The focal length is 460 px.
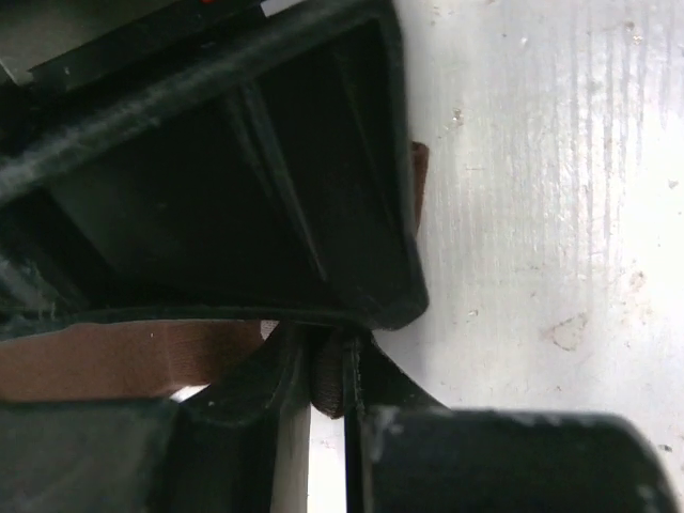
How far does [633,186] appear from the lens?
0.124 metres

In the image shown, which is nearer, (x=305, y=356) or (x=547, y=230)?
(x=305, y=356)

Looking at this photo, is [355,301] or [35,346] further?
[35,346]

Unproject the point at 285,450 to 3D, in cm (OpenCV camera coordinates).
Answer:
(-0.8, 2.8, 6.7)

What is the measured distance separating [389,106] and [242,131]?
0.026 meters

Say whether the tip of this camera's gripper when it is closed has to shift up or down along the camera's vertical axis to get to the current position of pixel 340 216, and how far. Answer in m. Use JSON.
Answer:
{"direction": "up", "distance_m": 0.027}

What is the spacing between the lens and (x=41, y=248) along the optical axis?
6.6cm

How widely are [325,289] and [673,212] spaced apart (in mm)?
98

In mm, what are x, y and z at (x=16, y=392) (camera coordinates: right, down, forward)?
(-104, 44, 146)

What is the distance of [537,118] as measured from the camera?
0.412ft

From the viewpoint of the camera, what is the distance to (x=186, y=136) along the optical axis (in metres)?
0.074

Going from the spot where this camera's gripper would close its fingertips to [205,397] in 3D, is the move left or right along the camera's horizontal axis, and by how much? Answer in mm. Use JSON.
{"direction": "left", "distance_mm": 19}

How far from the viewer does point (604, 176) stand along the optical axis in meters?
0.125

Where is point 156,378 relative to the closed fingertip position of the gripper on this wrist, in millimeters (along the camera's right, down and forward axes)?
(-57, 21, 2)

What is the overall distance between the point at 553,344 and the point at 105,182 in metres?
0.130

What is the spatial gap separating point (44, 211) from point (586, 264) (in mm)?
132

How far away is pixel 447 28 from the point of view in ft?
0.411

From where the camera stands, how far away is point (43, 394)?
0.148 metres

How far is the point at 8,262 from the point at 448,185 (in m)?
0.109

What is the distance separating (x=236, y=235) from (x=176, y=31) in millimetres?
35

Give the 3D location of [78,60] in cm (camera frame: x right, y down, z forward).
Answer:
(-3.5, -2.6, 6.2)

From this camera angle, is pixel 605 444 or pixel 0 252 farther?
pixel 0 252

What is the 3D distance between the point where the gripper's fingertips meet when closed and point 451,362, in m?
0.043

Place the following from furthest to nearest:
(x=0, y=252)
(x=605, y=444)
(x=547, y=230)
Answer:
(x=547, y=230), (x=0, y=252), (x=605, y=444)

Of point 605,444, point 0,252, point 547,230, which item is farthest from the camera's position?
point 547,230

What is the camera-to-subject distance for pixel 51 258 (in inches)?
2.63

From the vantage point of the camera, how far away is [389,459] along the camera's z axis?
31mm
